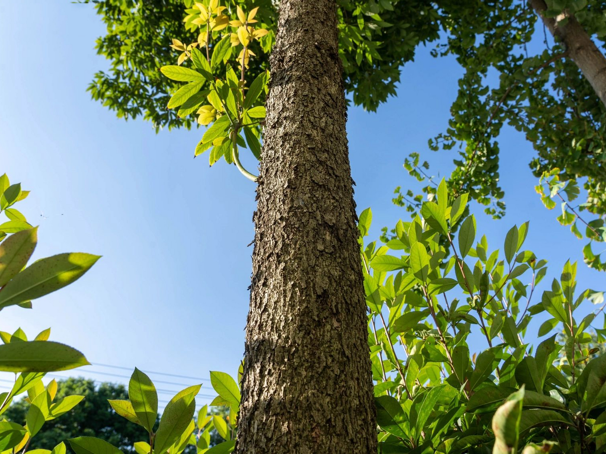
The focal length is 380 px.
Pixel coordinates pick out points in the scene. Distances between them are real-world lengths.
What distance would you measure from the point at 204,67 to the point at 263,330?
38.0 inches

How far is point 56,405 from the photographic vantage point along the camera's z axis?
788mm

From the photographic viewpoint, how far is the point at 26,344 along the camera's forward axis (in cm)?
35

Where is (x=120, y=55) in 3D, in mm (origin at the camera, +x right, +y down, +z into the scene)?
(-2143, -2018, 4475)

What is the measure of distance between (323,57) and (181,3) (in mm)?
3908

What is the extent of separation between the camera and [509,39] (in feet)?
12.2

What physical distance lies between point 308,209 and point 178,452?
486mm

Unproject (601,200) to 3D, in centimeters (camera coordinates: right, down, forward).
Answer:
(319, -28, 395)

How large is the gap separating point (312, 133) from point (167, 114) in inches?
170

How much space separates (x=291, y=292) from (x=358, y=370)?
0.49ft

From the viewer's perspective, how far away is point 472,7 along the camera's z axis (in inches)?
144

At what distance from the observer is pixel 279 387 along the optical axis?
488 mm

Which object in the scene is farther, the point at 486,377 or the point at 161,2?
the point at 161,2

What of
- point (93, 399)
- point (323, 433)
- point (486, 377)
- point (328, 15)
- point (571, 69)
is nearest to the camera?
point (323, 433)

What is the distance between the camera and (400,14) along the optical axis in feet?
12.0

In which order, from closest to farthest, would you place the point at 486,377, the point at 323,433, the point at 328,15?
the point at 323,433
the point at 486,377
the point at 328,15

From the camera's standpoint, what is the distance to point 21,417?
53.1ft

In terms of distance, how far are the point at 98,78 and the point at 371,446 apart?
5.29 meters

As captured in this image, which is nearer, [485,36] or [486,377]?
[486,377]

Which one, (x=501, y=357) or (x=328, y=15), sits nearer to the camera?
(x=501, y=357)

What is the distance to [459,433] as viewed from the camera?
578 millimetres

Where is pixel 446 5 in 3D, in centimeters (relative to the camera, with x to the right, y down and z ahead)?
(143, -222, 373)

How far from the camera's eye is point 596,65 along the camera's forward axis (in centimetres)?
275
